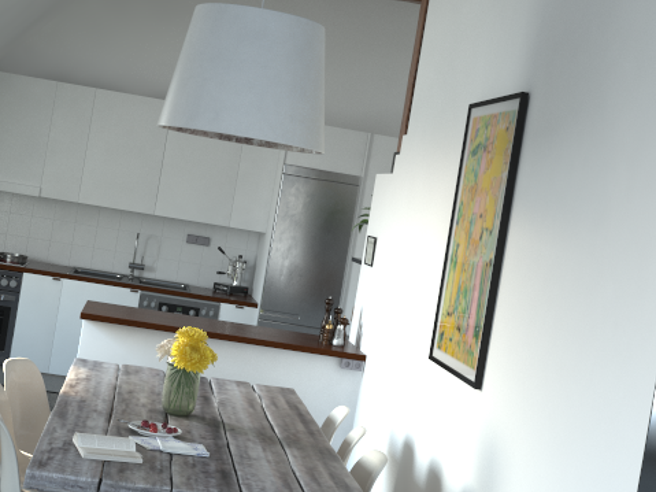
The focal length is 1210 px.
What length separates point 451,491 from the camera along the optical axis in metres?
5.00

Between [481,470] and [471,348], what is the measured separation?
1.73 feet

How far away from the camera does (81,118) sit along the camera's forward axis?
370 inches

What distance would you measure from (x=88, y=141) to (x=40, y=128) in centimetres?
38

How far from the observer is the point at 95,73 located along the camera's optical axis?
9.85 metres

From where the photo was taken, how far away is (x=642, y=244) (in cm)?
349

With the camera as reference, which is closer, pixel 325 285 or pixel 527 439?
pixel 527 439

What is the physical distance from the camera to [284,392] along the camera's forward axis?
611cm

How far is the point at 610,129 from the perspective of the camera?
12.7 feet

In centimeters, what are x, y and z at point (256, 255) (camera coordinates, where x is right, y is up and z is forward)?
(-60, -8, 1012)

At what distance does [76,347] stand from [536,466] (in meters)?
5.78

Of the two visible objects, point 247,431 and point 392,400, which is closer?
point 247,431

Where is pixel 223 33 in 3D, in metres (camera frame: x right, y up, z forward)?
(-0.41, 0.83, 4.71)

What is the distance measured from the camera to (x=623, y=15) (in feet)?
12.8

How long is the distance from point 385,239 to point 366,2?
3.59m

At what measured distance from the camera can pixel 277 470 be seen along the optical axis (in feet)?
14.2

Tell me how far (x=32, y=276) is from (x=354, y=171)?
2587 millimetres

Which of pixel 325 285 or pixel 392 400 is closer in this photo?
pixel 392 400

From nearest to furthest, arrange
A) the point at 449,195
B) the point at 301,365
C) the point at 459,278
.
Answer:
1. the point at 459,278
2. the point at 449,195
3. the point at 301,365

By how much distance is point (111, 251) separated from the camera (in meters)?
9.95

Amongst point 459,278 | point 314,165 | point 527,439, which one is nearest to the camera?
point 527,439

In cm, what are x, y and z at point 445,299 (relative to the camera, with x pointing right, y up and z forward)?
(53, -24, 546)

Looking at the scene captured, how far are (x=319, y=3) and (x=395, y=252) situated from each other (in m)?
3.88
